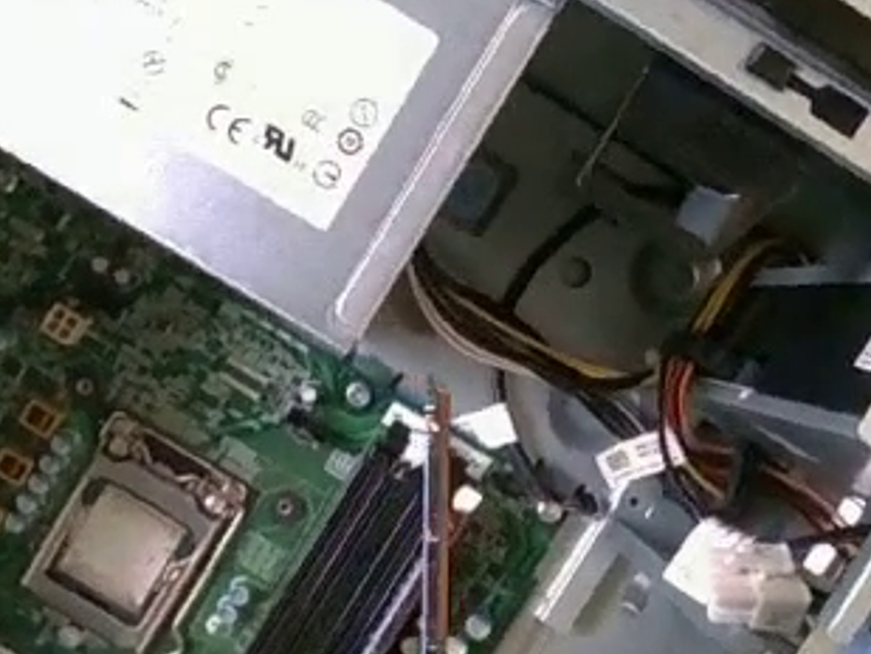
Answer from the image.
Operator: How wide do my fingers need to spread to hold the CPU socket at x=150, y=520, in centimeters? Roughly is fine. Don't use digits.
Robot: Five centimetres.
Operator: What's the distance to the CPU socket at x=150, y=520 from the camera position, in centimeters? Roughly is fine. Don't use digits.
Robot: Thirty-six centimetres.
